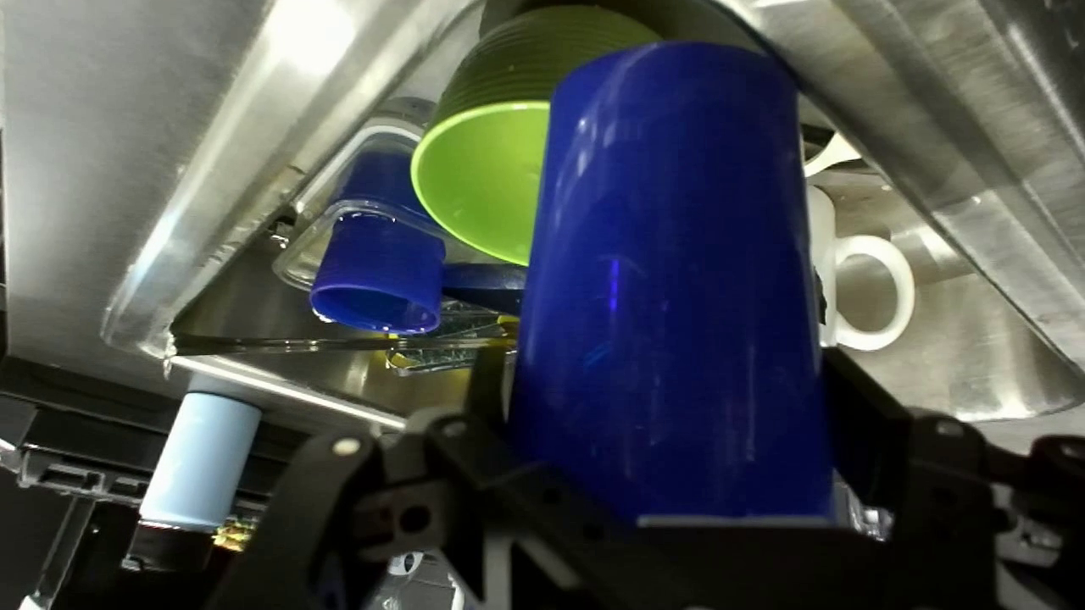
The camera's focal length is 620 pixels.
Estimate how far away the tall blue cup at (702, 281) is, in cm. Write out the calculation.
True size ≈ 6.3 cm
Edges: (526, 283), (809, 280)
Apparent size = √((809 - 526)² + (283 - 280)²) = 283 px
Depth = focal length · true size / apparent size = 620 · 6.3 / 283 = 13.8 cm
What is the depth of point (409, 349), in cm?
48.0
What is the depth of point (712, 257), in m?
0.128
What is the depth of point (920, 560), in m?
0.078
